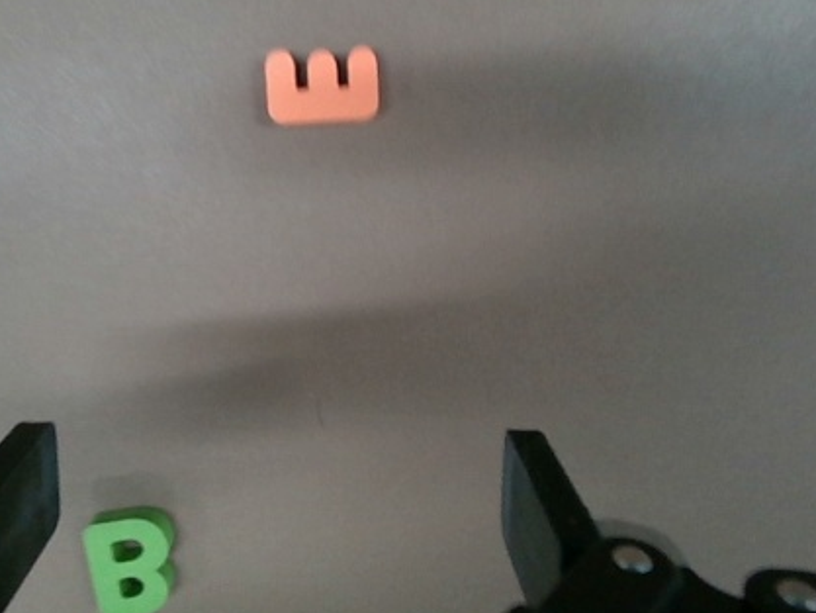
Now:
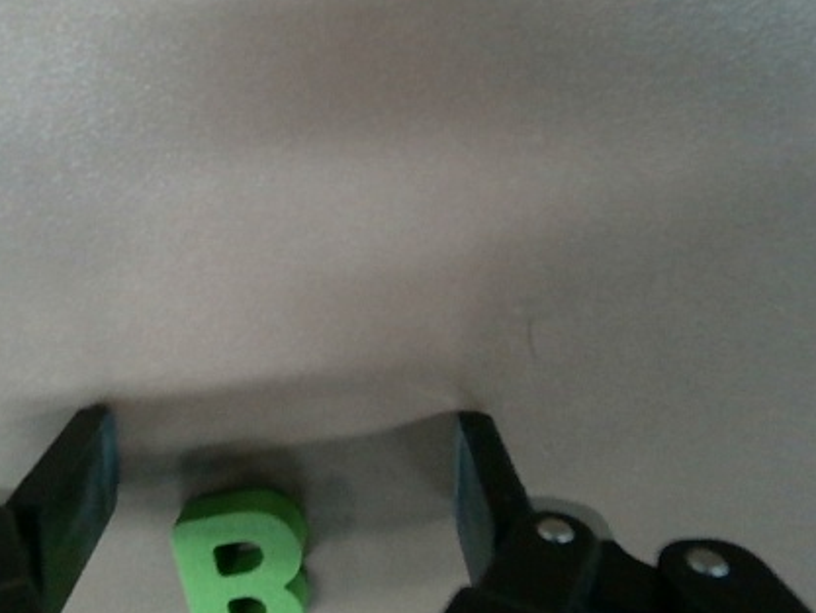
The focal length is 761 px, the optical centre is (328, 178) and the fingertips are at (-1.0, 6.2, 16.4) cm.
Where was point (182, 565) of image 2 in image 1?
[91, 553]
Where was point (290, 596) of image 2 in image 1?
[160, 577]
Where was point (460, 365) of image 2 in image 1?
[277, 428]
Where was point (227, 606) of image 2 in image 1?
[119, 583]
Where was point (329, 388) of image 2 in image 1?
[192, 440]
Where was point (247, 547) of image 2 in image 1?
[133, 543]
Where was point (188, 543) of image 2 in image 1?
[95, 539]
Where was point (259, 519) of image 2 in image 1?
[142, 525]
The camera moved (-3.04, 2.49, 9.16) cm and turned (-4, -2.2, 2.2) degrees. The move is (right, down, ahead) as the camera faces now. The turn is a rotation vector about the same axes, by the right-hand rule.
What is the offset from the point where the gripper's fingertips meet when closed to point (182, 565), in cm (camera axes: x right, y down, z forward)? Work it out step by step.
Same point in image 1: (91, 553)
Lens distortion: small
With the camera's turn undone = (91, 553) rotated by (4, 2.2, -2.2) degrees = (142, 493)
Disparity in y = 493 − 565 = -72 px
Pixels from centre = 493 − 178 = 315 px
Depth = (focal length × move down − pixels from centre × move ahead) / disparity = (761 × 2.49 − 315 × 9.16) / (-72) = (1894.89 − 2885.4) / (-72) = -990.51 / (-72) = 13.8 cm
Right of the camera = (x − centre x) × depth / focal length = (182 − 328) × 13.8 / 761 = -2.6 cm
Down from the camera = (y − centre y) × depth / focal length = (565 − 178) × 13.8 / 761 = 7.0 cm
Offset = (right, down, depth) − fingertips = (-2.6, 7.0, 13.8) − (-1.0, 6.2, 16.4) = (-1.6, 0.8, -2.6) cm
If I closed now, would that point be between the fingertips? maybe
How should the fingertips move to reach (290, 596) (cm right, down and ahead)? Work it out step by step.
Same point in image 1: (160, 577)
Lens distortion: small
With the camera's turn undone = (160, 577) rotated by (4, 2.2, -2.2) degrees = (209, 514)
Disparity in y = 514 − 596 = -82 px
Pixels from centre = 514 − 178 = 336 px
Depth = (focal length × move down − pixels from centre × move ahead) / disparity = (761 × 2.49 − 336 × 9.16) / (-82) = (1894.89 − 3077.76) / (-82) = -1182.87 / (-82) = 14.4 cm
Right of the camera = (x − centre x) × depth / focal length = (290 − 328) × 14.4 / 761 = -0.7 cm
Down from the camera = (y − centre y) × depth / focal length = (596 − 178) × 14.4 / 761 = 7.9 cm
Offset = (right, down, depth) − fingertips = (-0.7, 7.9, 14.4) − (-1.0, 6.2, 16.4) = (0.3, 1.7, -2.0) cm
If I closed now, would that point be between the fingertips? maybe
